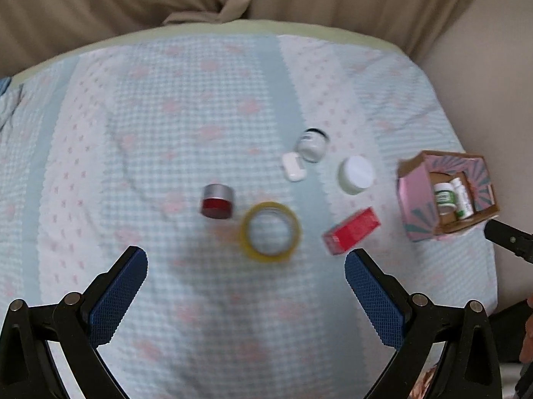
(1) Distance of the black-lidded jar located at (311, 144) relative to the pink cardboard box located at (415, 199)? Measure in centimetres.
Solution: 26.1 centimetres.
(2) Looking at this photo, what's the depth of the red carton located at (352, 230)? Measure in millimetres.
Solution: 376 millimetres.
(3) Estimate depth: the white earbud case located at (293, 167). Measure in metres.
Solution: 0.436 metres.
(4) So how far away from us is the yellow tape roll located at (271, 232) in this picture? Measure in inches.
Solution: 15.5 inches.
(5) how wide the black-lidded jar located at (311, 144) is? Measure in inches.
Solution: 2.2 inches.
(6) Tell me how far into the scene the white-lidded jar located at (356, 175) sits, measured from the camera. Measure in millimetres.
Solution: 415 millimetres.
